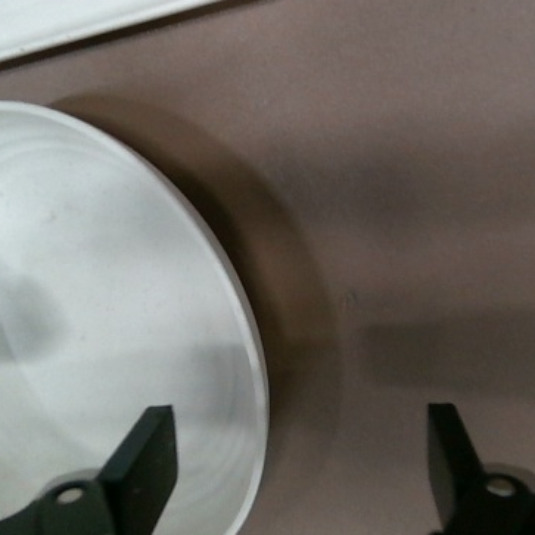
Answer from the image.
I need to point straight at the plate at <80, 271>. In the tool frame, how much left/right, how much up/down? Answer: left by 96 mm, up by 29 mm
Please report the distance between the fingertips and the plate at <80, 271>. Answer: 127 mm
